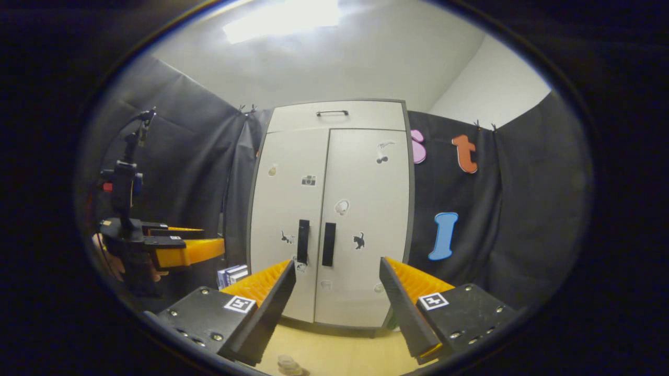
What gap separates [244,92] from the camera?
1.64m

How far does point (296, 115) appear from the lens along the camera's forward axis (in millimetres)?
563

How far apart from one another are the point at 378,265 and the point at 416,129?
85.7 centimetres

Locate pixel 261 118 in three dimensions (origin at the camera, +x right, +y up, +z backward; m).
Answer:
(-0.523, 0.586, -0.990)

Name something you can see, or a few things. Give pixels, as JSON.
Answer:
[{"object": "wooden table", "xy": [344, 353]}]

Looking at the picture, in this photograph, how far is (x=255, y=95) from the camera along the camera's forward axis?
1.77 m

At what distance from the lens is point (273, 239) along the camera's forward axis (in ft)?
1.56

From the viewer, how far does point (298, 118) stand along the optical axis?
55.8cm

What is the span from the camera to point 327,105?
1.820 feet

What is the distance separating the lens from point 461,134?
80.2 centimetres

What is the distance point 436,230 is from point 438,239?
0.221ft

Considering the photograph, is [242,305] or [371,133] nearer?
[242,305]

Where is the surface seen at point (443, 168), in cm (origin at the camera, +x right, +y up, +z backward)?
(60.7, 14.7, -78.5)

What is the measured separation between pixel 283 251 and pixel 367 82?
218.9 centimetres

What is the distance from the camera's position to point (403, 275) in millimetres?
109

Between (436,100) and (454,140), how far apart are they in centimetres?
167.5

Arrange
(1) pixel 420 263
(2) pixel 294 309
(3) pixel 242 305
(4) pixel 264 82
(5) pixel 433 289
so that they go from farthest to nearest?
1. (4) pixel 264 82
2. (1) pixel 420 263
3. (2) pixel 294 309
4. (5) pixel 433 289
5. (3) pixel 242 305

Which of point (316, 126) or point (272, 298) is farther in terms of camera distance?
point (316, 126)
